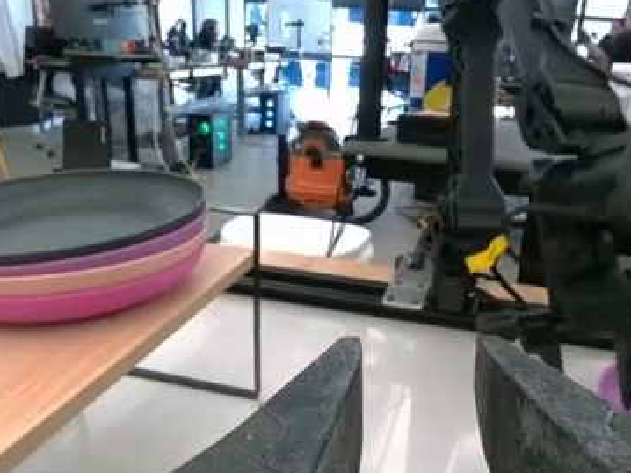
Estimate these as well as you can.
Quick one: the spot at (178, 384) nearer the lens than the spot at (58, 6)?
yep

Can you see whether the spot at (373, 176) or the spot at (109, 264) is farther from the camera? Use a full sentence.
Looking at the spot at (373, 176) and the spot at (109, 264), the one further back is the spot at (373, 176).

Tell me the distance from the viewpoint to the spot at (410, 92). Measure in m. Use a full sentence.
The distance between the camera and the spot at (410, 92) comes out to 1.248 meters.

Is the spot at (137, 371) nearer than 1 meter to the camera or not?
yep

Please tell me the depth of the spot at (127, 187) as seen from the camera. Measure in m. Use a full sentence.
The spot at (127, 187) lies at roughly 0.470 meters from the camera.

